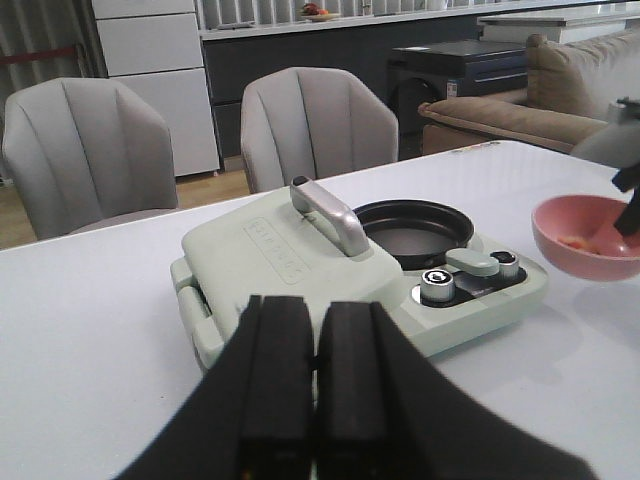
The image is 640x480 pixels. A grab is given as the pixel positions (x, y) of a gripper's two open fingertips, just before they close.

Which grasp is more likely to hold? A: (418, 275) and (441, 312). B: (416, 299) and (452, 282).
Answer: A

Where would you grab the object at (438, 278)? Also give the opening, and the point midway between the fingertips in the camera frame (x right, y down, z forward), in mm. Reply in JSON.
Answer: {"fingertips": [[419, 279], [441, 307]], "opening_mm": 56, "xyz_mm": [110, 76, 496]}

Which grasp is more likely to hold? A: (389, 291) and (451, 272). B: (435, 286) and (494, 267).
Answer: B

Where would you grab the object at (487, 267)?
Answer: [[435, 267], [509, 293]]

